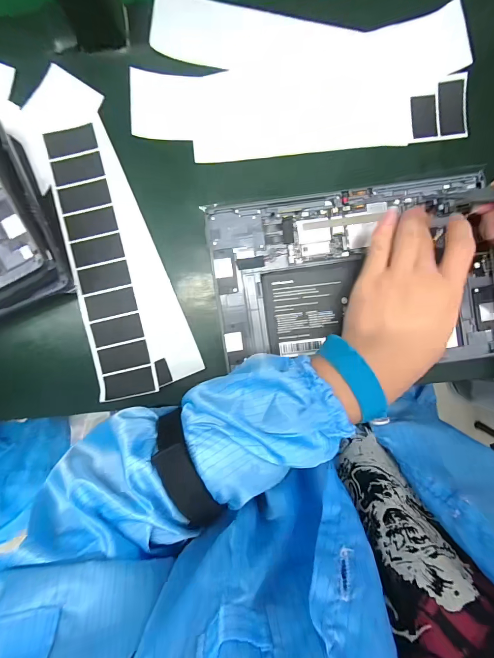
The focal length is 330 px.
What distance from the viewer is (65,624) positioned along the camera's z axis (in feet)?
0.526

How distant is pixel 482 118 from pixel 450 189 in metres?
0.167

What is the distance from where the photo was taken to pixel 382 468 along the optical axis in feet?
0.803

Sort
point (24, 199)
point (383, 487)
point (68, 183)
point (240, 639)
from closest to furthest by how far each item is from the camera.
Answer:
point (240, 639)
point (383, 487)
point (24, 199)
point (68, 183)

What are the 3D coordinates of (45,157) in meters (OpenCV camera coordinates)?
(-0.196, -0.167, 0.321)

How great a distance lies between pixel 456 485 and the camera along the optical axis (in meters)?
0.240

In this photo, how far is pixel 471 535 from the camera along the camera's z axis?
18.3cm

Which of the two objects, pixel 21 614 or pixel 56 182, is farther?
pixel 56 182

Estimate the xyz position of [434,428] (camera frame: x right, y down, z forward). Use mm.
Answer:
(175, 93, 309)

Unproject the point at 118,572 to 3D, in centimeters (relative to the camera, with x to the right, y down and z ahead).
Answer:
(-6.9, 13.2, 17.8)

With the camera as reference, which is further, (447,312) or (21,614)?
(447,312)

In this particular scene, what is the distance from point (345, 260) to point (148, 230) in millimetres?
190

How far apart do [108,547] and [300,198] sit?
29.7 centimetres

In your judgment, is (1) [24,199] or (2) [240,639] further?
(1) [24,199]

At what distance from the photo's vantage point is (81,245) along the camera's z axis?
326mm

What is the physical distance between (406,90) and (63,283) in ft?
1.237

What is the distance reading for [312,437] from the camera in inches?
8.52

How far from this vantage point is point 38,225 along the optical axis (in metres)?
0.295

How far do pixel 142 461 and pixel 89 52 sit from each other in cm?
37.4

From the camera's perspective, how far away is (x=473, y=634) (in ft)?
0.479

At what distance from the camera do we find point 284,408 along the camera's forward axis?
22.2 cm

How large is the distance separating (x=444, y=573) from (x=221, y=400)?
0.154 meters

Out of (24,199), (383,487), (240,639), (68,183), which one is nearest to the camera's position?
(240,639)
